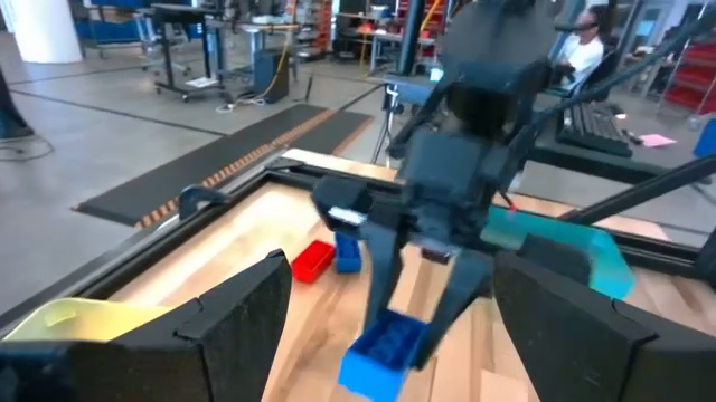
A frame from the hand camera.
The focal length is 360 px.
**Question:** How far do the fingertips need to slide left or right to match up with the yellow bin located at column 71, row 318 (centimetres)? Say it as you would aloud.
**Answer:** left twenty-six centimetres

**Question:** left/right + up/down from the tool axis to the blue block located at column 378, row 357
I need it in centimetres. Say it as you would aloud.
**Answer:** left zero centimetres; down nine centimetres

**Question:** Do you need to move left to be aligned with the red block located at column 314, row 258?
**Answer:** yes

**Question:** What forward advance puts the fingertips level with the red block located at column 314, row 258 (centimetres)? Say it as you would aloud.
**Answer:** thirty-two centimetres

